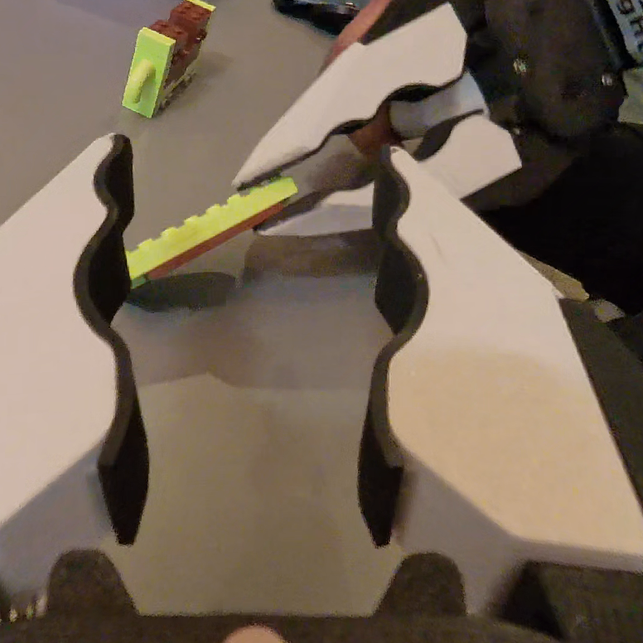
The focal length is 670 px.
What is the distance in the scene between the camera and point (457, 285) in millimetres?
97

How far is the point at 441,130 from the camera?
23.4cm

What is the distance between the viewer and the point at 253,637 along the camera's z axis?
0.057 metres

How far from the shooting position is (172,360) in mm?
220

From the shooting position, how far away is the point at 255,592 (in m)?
0.183

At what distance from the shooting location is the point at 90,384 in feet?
0.258

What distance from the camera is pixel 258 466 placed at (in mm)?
207

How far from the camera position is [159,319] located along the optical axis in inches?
9.03

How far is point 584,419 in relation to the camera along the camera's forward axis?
0.264 ft
